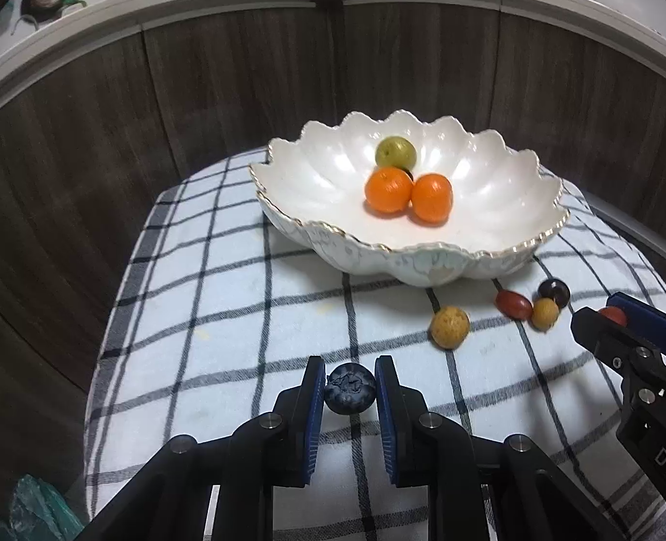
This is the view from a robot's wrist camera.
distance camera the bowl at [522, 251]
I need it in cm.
~14.6 cm
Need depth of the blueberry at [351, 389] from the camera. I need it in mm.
~109 mm
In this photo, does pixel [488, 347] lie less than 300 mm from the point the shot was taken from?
yes
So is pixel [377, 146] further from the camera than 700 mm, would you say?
no
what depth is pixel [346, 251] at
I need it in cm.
~17.0 cm
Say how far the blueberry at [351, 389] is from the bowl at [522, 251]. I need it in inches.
~4.9 in
